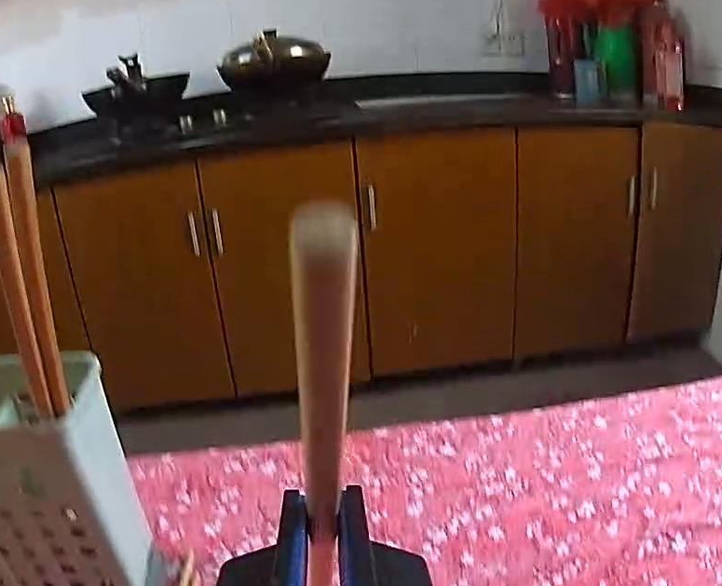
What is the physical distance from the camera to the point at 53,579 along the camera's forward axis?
0.251 metres

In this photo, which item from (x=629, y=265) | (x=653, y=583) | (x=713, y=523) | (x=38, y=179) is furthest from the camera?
(x=629, y=265)

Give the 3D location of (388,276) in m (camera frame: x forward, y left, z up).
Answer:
(1.509, -0.073, 0.044)

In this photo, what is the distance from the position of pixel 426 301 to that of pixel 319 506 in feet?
4.770

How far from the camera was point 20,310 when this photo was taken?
17.3 centimetres

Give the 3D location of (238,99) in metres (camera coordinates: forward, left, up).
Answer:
(1.554, 0.340, 0.559)

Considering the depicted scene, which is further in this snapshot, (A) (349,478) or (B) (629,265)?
(B) (629,265)

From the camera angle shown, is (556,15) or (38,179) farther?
(556,15)

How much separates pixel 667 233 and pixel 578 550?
1515mm

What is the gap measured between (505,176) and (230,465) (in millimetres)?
1226

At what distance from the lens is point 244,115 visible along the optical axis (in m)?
1.516

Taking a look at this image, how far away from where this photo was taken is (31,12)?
159.4 cm

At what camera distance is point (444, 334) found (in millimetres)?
1597

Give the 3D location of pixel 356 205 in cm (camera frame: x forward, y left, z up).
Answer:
(142.6, 1.0, 21.8)

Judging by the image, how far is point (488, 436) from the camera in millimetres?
422

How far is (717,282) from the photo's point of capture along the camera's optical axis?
1.650 m

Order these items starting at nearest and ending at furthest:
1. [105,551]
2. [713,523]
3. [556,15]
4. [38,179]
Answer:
[105,551] < [713,523] < [38,179] < [556,15]

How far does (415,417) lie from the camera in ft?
4.966

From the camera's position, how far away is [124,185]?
4.338 feet

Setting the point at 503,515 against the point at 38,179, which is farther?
the point at 38,179

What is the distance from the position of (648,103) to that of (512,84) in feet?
1.657

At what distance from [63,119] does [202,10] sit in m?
0.602

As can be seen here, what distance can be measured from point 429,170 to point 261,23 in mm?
830
